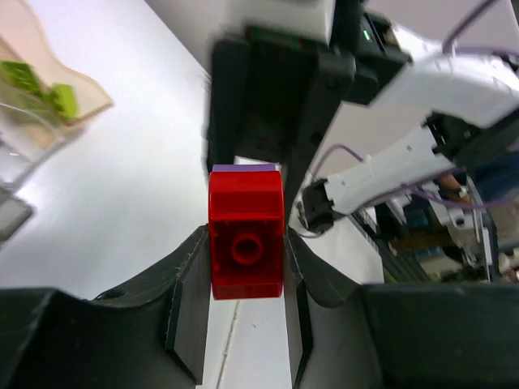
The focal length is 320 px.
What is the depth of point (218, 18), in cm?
69.5
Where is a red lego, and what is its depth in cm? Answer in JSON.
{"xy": [246, 192], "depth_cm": 13.4}
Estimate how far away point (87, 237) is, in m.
0.370
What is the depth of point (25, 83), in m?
0.359
